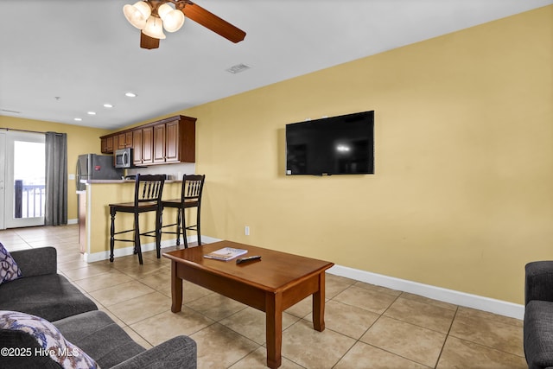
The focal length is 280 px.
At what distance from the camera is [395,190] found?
2867mm

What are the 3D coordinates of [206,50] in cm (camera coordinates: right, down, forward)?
(-72, -139, 295)

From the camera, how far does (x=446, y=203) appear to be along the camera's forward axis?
259cm

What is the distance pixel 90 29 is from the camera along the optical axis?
2.52 m

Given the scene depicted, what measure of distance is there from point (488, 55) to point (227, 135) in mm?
3331

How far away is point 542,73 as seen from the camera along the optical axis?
2199mm

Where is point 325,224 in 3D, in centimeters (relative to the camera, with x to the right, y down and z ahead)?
(58, 48, 339)

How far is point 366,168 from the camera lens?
298 cm

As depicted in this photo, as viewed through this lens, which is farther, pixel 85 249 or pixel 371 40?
pixel 85 249

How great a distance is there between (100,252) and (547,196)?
189 inches

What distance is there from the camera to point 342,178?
10.6 ft

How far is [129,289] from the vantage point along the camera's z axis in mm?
2828

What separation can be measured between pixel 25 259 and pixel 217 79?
280 cm

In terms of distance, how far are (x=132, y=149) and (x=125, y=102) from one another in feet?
4.71

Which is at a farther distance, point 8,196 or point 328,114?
point 8,196

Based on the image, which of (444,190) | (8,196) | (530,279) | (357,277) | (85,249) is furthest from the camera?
(8,196)

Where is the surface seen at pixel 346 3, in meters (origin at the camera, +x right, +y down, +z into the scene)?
(0.54, -1.39, 2.19)

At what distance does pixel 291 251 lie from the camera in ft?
12.2

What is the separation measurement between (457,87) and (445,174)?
2.53 ft

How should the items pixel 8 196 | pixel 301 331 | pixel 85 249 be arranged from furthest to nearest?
pixel 8 196
pixel 85 249
pixel 301 331

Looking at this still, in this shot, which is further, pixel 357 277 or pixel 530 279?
pixel 357 277

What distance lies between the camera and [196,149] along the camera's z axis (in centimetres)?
507

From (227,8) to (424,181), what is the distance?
7.51 ft
